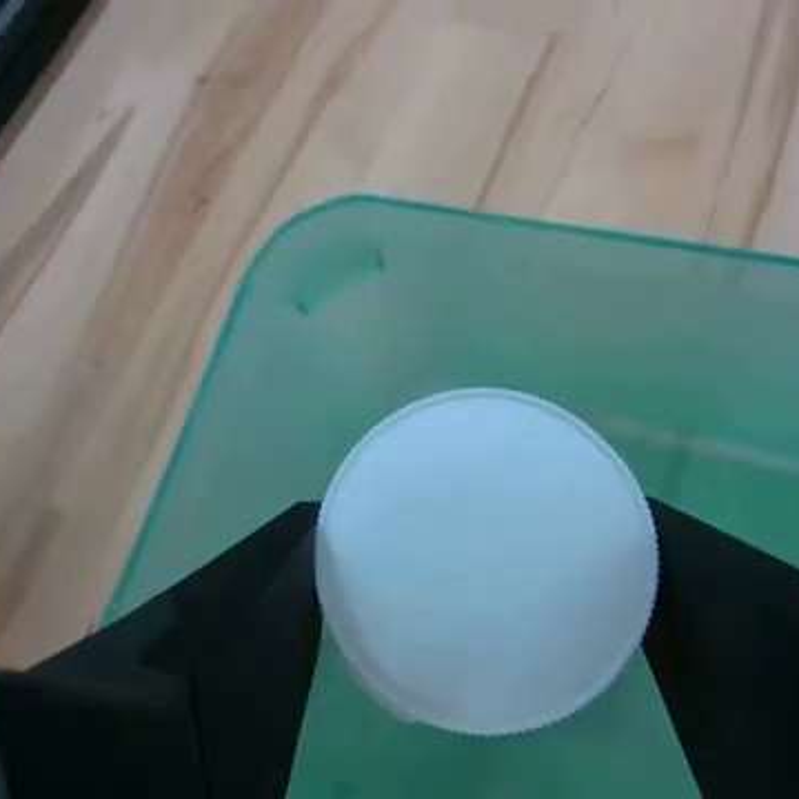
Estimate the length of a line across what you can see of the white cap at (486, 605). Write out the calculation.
Actual size ~ 4.4 cm
Opposite edges: (486, 389), (486, 733)
Size in the image = 733 - 389 = 344 px
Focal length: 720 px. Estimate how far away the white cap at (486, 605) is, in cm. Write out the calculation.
Depth = focal length * actual size / size in the image = 720 * 4.4 / 344 = 9.2 cm
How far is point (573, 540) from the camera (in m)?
0.09
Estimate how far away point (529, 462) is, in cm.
9.6
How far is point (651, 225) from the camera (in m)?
0.18
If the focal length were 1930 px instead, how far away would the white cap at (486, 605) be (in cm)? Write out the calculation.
Depth = focal length * actual size / size in the image = 1930 * 4.4 / 344 = 24.7 cm
